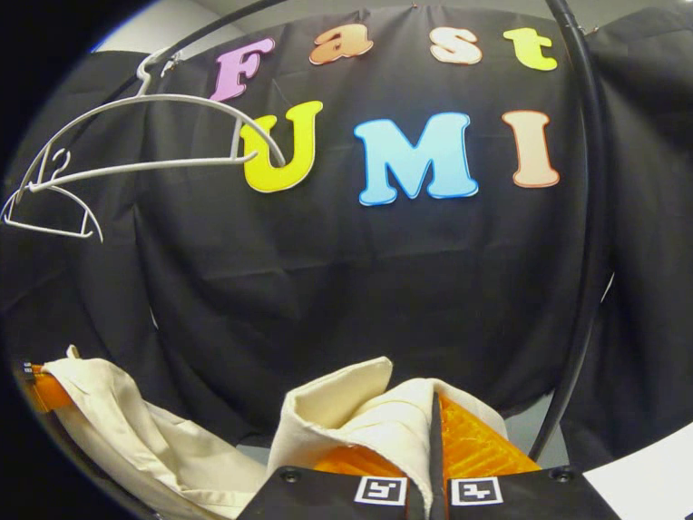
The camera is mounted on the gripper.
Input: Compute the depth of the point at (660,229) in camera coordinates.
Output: 44.5 centimetres
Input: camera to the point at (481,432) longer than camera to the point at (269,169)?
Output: no
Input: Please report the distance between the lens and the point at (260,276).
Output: 91.8 centimetres
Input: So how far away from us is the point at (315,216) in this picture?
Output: 86.9 centimetres
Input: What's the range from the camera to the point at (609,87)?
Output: 51.0 centimetres
